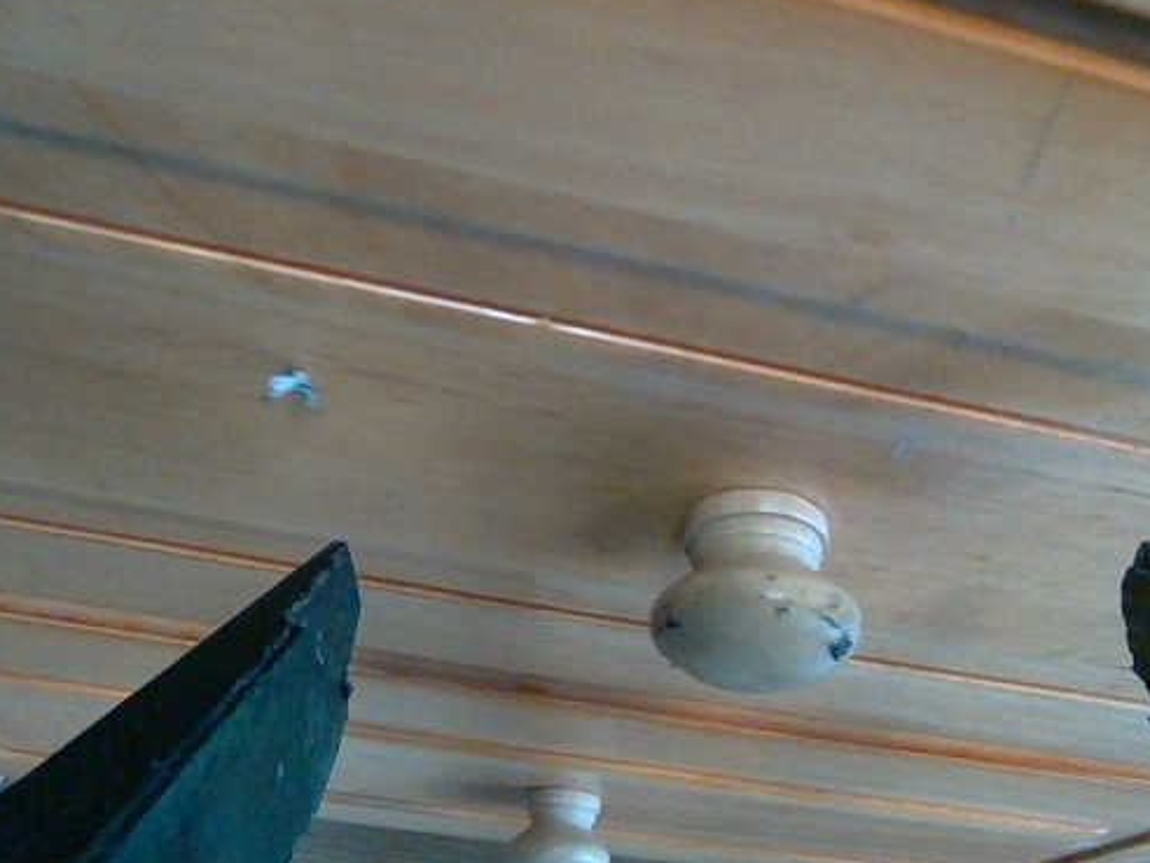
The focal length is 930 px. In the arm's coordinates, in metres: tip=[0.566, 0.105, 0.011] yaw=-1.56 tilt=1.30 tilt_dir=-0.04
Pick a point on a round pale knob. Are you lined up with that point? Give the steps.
Round pale knob: at (557, 854)
Where the gripper would land, going straight down: (715, 580)
Offset right in the picture: about 0.003 m
Offset up in the picture: about 0.014 m (measured parallel to the ground, though from here the point appears below the landing spot)
Picture right, in the arm's axes = (cos(yaw), sin(yaw)) = (cos(-1.56), sin(-1.56)) = (0.011, -1.000)
Picture up, in the arm's axes = (-sin(yaw), cos(yaw)) = (1.000, 0.011)
Move = offset right * picture right + offset up * picture up = 0.003 * (0.011, -1.000) + 0.014 * (1.000, 0.011) = (0.014, -0.003) m
Target = tip + move = (0.566, 0.105) + (0.014, -0.003) = (0.580, 0.102) m
Length of the move = sqrt(0.014^2 + (-0.003)^2) = 0.014 m
Lined up (within 0.02 m)? 0.014 < 0.02, so yes
